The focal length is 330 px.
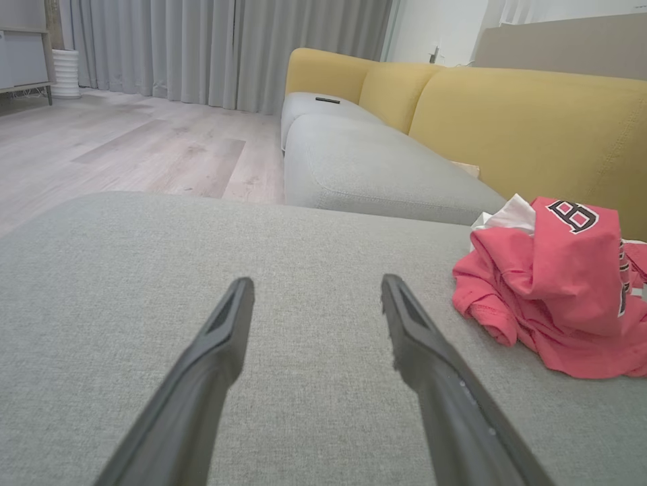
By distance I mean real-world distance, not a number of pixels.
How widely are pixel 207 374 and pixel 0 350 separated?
0.236m

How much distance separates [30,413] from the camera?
0.175 m

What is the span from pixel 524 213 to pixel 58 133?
2.365 metres

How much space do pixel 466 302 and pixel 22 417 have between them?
0.333 metres

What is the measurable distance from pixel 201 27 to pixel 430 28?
2192 mm

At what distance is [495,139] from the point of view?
1058 millimetres

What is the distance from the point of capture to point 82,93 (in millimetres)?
2993

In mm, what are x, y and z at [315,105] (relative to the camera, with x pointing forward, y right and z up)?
(1900, -48, 779)

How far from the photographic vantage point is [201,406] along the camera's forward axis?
6.7cm

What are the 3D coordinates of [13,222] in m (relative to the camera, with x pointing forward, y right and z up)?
(0.977, -0.967, 0.066)

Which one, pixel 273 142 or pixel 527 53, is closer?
pixel 527 53

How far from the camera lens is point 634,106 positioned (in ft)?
2.223

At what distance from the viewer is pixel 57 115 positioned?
7.208 feet

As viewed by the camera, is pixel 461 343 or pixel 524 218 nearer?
pixel 461 343

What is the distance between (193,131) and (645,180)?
2.445 m

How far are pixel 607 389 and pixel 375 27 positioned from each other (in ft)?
12.877

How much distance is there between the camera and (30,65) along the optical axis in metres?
2.124

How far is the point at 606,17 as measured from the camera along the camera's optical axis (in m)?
1.059

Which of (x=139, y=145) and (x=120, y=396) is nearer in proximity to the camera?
(x=120, y=396)

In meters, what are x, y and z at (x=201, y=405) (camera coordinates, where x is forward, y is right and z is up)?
(0.067, -0.026, -0.034)

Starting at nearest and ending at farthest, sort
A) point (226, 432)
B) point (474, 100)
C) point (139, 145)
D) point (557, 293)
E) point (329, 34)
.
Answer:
point (226, 432) < point (557, 293) < point (474, 100) < point (139, 145) < point (329, 34)

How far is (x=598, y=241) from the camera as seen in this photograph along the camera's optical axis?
0.254 m

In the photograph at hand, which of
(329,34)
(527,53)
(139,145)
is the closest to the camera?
(527,53)
